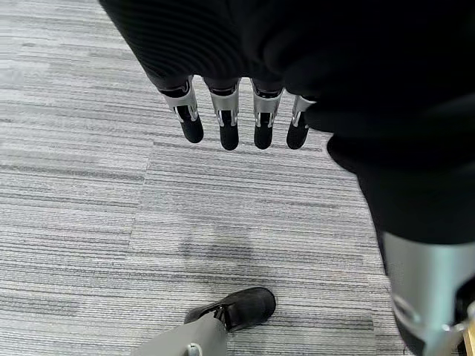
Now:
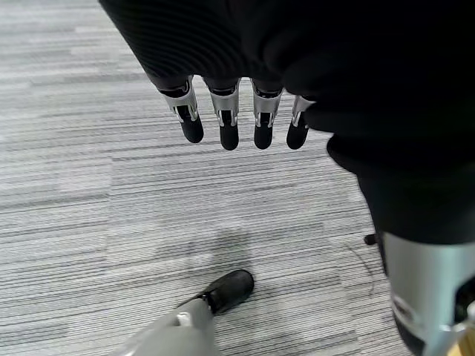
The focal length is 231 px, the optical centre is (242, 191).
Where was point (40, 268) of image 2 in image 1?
[63, 239]
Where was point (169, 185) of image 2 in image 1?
[204, 180]
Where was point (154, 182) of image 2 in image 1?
[189, 173]
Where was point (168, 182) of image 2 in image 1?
[203, 177]
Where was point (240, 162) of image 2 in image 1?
[283, 170]
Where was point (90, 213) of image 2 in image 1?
[121, 193]
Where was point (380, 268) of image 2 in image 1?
hidden
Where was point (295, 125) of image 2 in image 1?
on the gripper
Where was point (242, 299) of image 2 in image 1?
[260, 321]
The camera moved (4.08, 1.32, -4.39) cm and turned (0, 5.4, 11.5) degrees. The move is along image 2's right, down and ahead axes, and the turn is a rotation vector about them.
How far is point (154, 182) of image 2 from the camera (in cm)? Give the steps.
Same point in image 1: (189, 173)
Lens distortion: small
Without the rotation = (189, 173) rotated by (0, -5.4, -11.5) degrees = (163, 186)
Shift in x = 163 - 154 = 9 px, too small to triangulate
Depth: about 59.6 cm
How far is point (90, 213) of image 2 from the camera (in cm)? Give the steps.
Same point in image 1: (121, 193)
Lens distortion: small
Without the rotation = (121, 193) rotated by (0, -5.4, -11.5) degrees = (95, 221)
Shift in y = 221 - 213 = 8 px, too small to triangulate
Depth: about 55.2 cm
